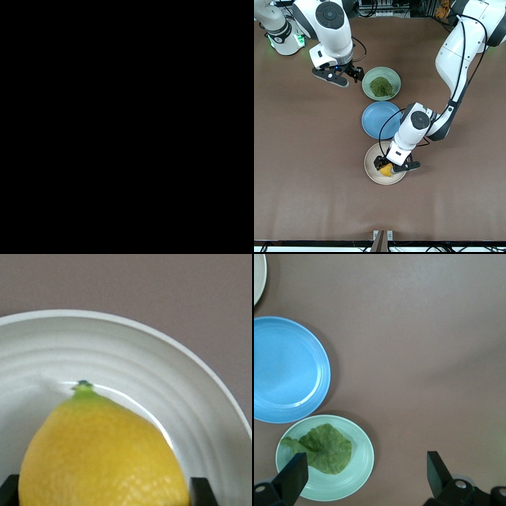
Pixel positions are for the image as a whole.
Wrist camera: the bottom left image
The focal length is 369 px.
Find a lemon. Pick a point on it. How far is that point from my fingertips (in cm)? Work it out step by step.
Where the fingertips would meet: at (108, 502), depth ≈ 16.4 cm
Lemon: at (106, 488), depth ≈ 11.4 cm
Forward = object depth − fingertip depth = 11.4 − 16.4 = -5.0 cm
Right of the fingertips ≈ 0.2 cm
Down from the fingertips ≈ -2.3 cm
Total distance = √(forward² + right² + down²) = √((-5.0)² + 0.2² + (-2.3)²) = 5.5 cm
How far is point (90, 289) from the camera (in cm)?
17.9
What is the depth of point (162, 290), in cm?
19.5
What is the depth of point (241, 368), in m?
0.21
